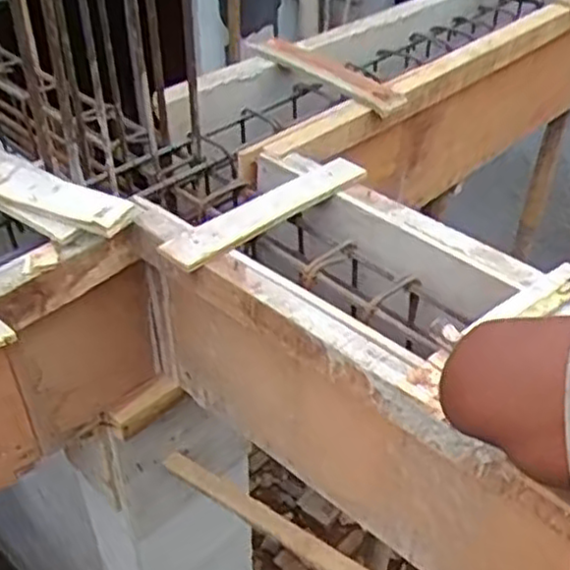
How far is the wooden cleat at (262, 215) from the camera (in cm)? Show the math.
Opposite edges: (171, 260), (352, 163)
Real size ≈ 27.8 cm
Size in the image = √((352 − 171)² + (260 − 163)²) = 205 px
Focal length ≈ 740 px
Depth = focal length × real size ÷ size in the image = 740 × 27.8 ÷ 205 = 100.4 cm
